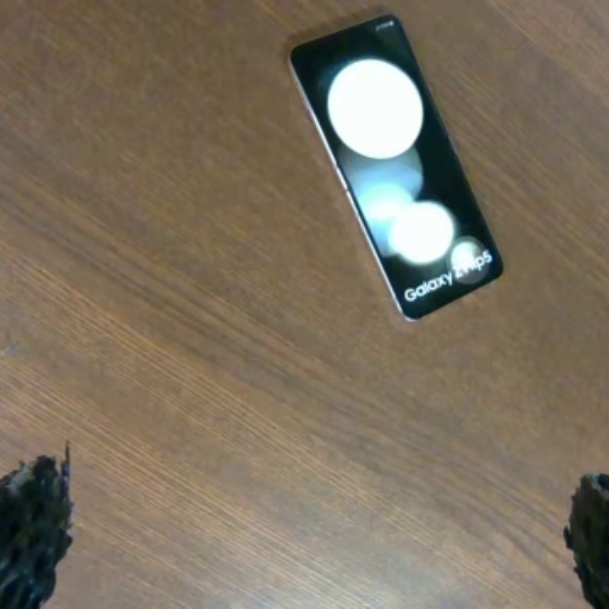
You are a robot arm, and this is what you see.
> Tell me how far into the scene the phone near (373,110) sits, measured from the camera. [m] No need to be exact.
Its depth is about 0.31m.
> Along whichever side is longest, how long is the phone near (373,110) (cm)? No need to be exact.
About 17cm.
